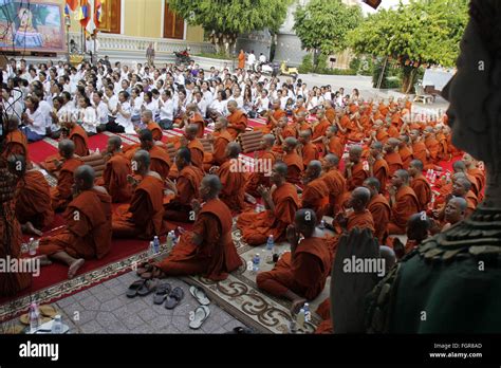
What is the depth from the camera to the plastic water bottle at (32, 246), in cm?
599.2
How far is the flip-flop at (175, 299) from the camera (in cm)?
524.2
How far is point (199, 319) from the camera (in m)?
4.930
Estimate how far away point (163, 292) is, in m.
5.328
